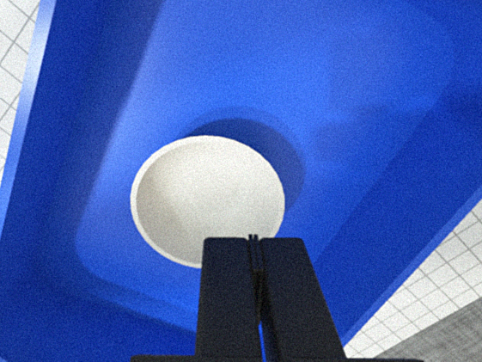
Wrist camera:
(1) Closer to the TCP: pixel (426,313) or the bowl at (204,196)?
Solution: the bowl
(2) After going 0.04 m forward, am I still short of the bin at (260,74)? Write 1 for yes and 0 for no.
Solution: 1
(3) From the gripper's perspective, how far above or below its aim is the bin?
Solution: up 0.043 m
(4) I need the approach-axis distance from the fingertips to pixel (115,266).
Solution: 0.098 m
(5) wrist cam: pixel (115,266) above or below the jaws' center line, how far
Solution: down 0.095 m
